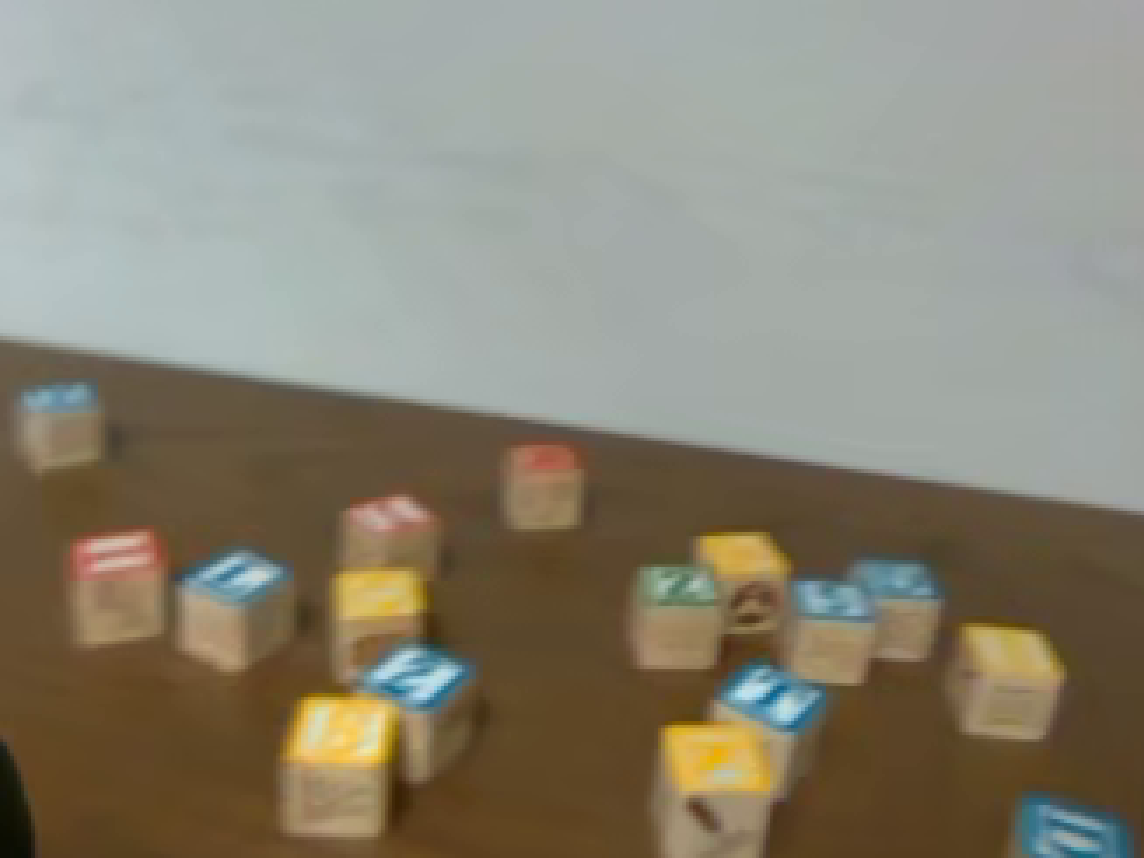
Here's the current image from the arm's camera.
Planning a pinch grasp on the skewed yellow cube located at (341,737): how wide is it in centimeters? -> Approx. 3.1 cm.
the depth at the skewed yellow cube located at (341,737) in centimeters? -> Approx. 34.6 cm.
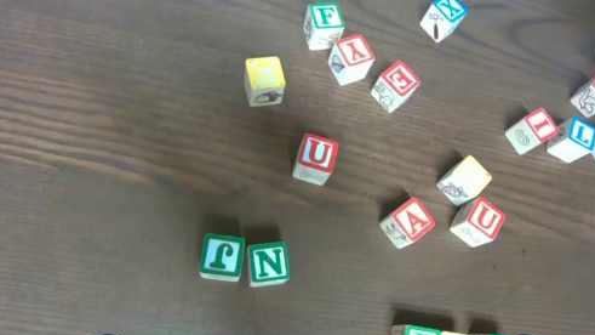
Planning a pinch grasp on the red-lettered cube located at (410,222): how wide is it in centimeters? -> Approx. 4.1 cm.
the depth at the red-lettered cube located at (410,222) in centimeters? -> Approx. 33.1 cm.
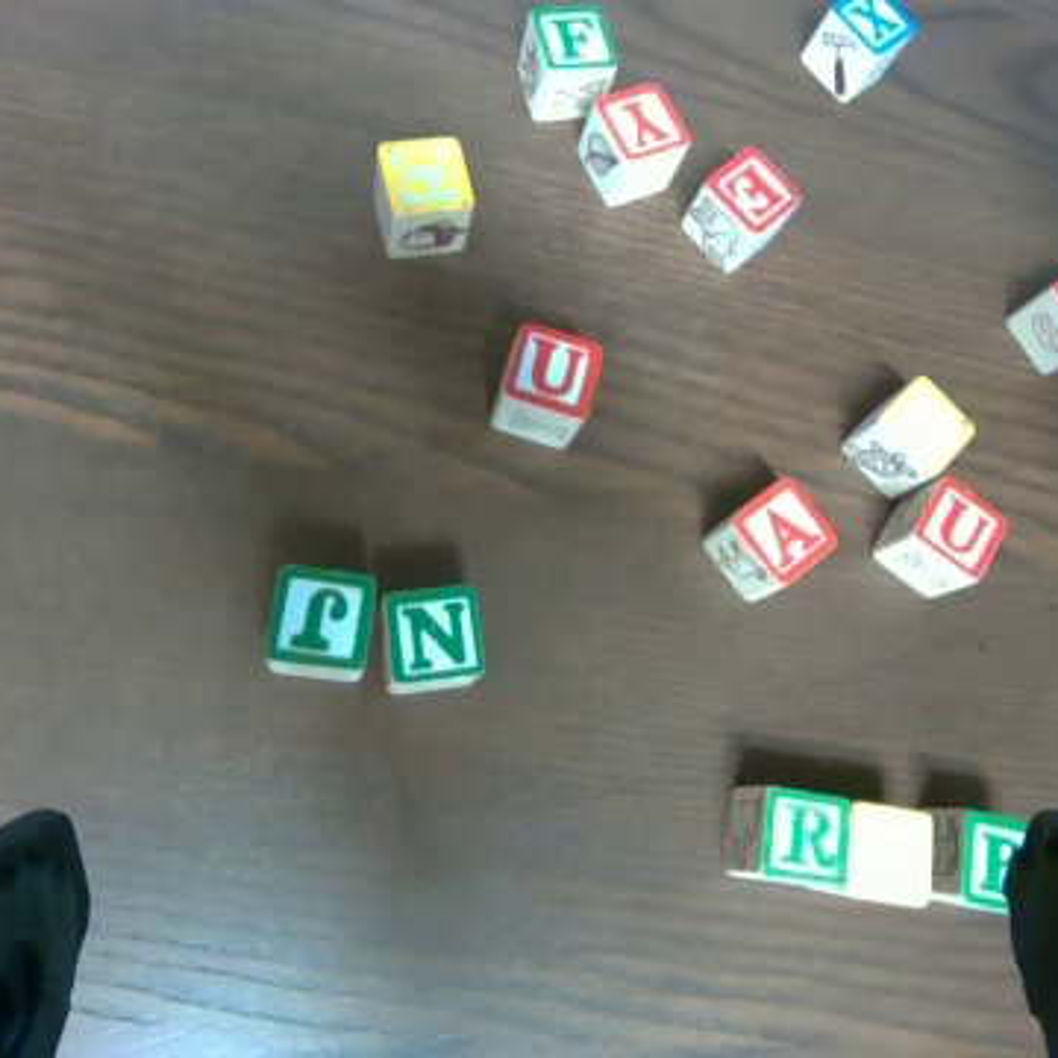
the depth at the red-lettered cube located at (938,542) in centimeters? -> Approx. 34.5 cm.
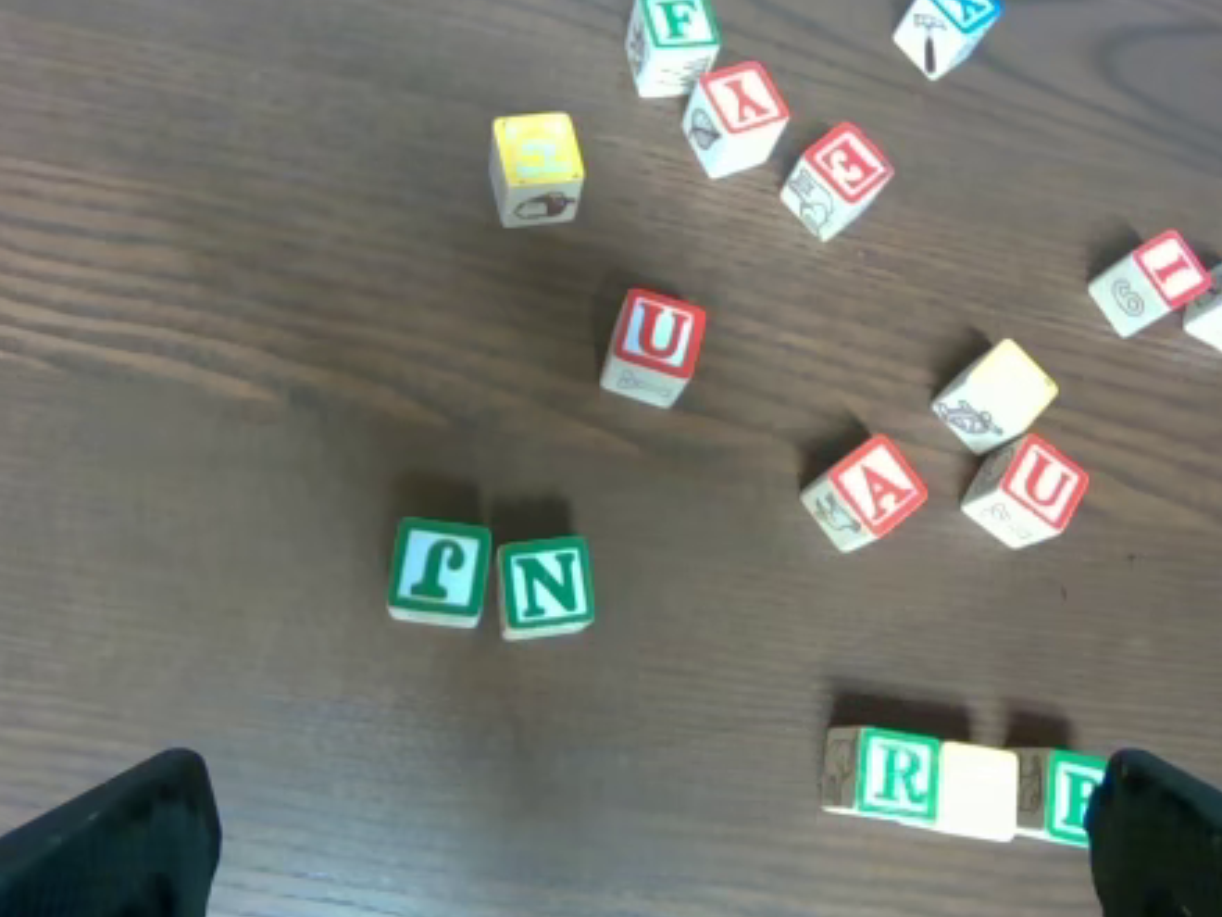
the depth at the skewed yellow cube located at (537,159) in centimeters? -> Approx. 34.1 cm.
